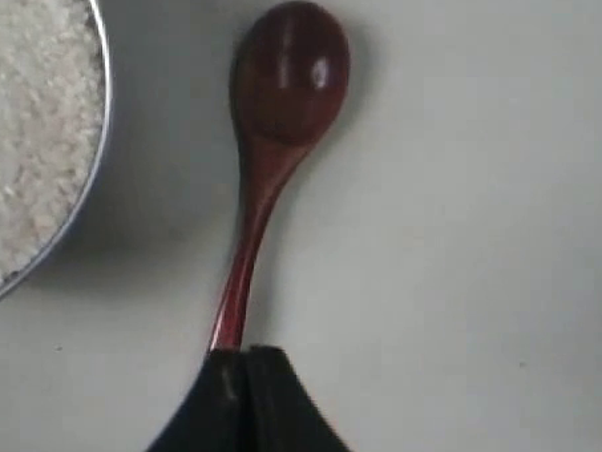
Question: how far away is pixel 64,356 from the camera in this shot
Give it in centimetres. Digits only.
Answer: 22.7

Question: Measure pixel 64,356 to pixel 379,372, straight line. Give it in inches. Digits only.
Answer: 4.5

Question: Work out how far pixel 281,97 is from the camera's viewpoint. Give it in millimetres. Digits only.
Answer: 225

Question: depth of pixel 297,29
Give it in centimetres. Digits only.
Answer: 22.3

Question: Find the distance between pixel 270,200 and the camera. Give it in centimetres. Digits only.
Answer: 23.6

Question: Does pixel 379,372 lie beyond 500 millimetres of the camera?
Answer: No

